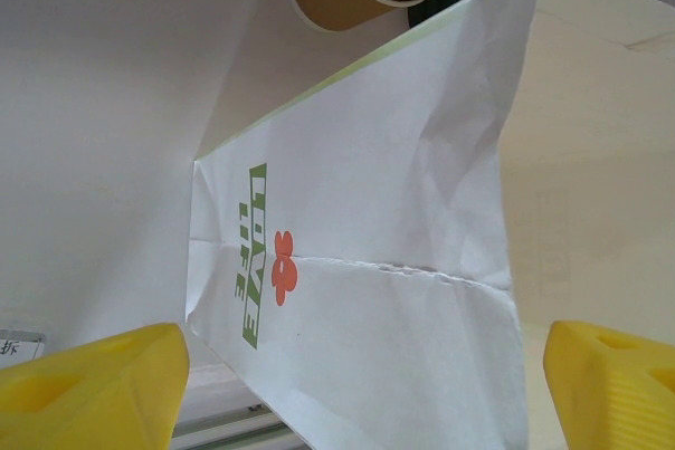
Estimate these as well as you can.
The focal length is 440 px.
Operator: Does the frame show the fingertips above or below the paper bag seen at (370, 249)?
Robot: Below.
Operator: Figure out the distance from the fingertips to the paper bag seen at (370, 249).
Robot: About 2.5 cm.
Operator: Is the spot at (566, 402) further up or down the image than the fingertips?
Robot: Down.
